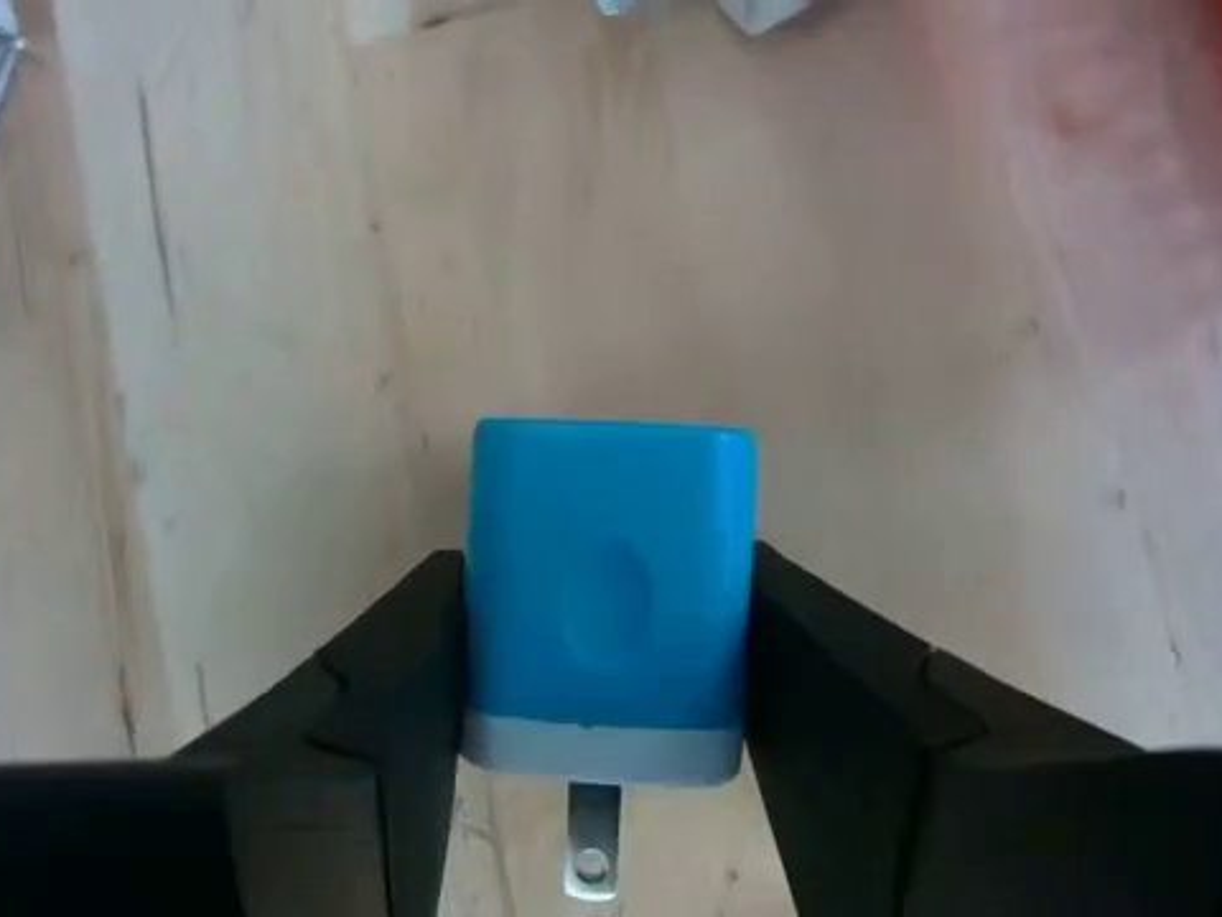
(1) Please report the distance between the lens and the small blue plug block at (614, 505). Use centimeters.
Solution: It's roughly 8.9 centimeters from the lens.
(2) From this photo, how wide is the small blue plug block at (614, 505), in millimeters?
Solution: About 30 millimeters, judging by the image.
